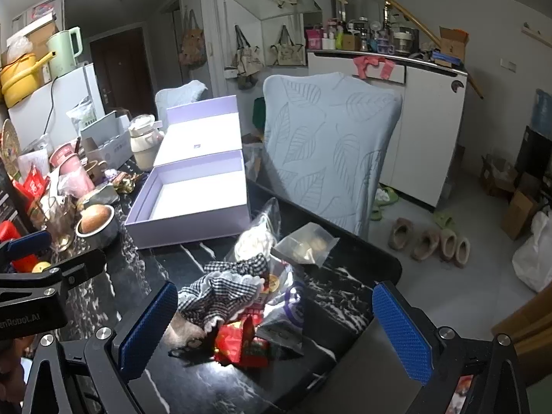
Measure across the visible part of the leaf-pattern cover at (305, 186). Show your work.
Actual span ≈ 8.3 cm
Endpoints: (295, 185), (322, 190)
Span in pixels = sqrt((322 - 295)^2 + (190 - 185)^2) = 27 px
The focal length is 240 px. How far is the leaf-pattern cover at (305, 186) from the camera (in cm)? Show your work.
Distance = focal length * actual span / span in pixels = 240 * 8.3 / 27 = 73.8 cm
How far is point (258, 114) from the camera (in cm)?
220.0
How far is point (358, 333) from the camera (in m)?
0.25
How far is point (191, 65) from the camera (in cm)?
206.9
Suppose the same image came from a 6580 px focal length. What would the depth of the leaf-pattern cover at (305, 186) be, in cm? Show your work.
Distance = focal length * actual span / span in pixels = 6580 * 8.3 / 27 = 2022.7 cm
